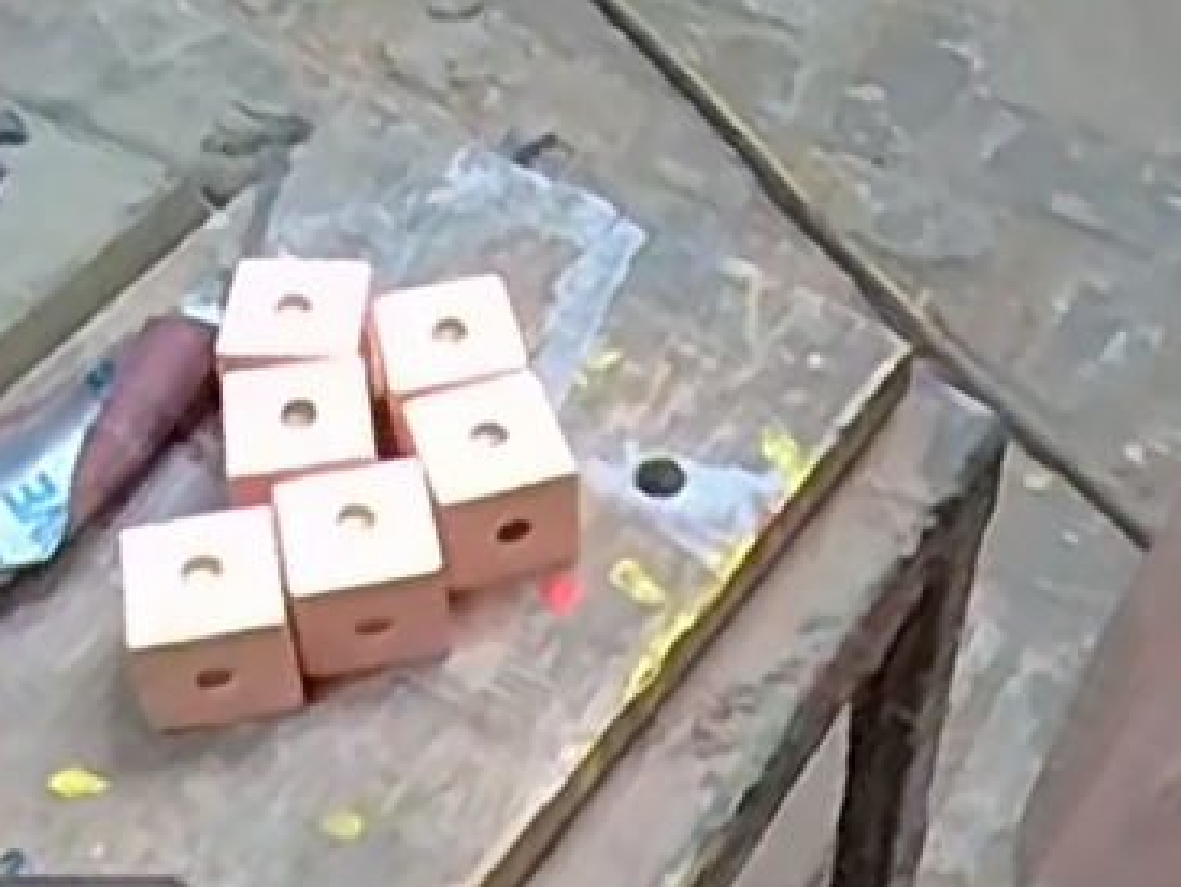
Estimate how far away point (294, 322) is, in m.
0.465
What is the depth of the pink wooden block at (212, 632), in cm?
42.8
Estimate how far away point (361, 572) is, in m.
0.421
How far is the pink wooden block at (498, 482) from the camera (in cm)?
45.3
